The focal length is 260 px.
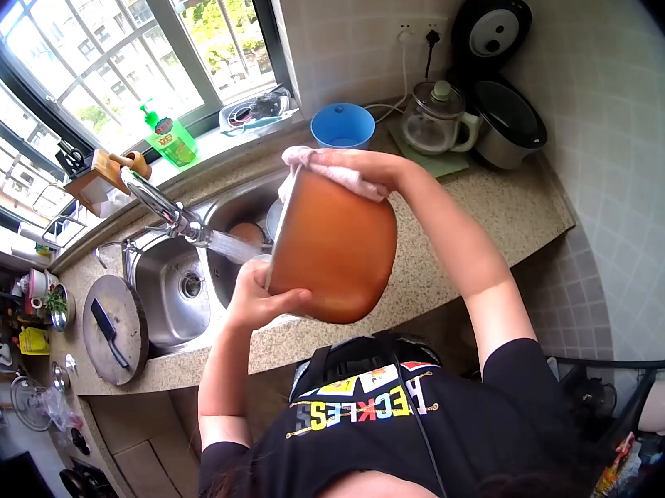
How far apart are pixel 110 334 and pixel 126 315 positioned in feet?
0.338

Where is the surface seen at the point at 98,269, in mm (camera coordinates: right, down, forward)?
(-885, 85, 665)

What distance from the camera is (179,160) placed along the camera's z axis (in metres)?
0.614

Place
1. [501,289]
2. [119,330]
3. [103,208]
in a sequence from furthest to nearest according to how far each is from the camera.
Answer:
[103,208] > [119,330] > [501,289]

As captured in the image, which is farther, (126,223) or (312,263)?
(126,223)

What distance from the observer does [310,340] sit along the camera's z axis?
59.4cm

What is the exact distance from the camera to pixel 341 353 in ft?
1.445

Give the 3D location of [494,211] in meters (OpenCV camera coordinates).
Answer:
(0.484, -0.111, 0.650)

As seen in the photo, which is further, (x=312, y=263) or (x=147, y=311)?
(x=147, y=311)

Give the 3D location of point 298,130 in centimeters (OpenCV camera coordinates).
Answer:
(-10.2, -35.4, 70.4)

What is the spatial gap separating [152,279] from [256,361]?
512 mm

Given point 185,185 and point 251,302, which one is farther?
point 185,185

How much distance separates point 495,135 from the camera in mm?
558

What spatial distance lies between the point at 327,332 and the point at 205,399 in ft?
1.127

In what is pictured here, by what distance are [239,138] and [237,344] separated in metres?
0.566

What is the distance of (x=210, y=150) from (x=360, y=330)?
2.121 feet

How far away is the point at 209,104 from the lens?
634mm

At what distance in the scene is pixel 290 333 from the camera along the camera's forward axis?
0.597m

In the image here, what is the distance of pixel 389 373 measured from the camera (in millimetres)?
276

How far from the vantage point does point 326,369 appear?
406 mm

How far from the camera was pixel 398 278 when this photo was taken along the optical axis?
617 millimetres

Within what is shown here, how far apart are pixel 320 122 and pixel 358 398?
0.653 m

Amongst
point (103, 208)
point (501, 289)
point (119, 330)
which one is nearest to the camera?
point (501, 289)
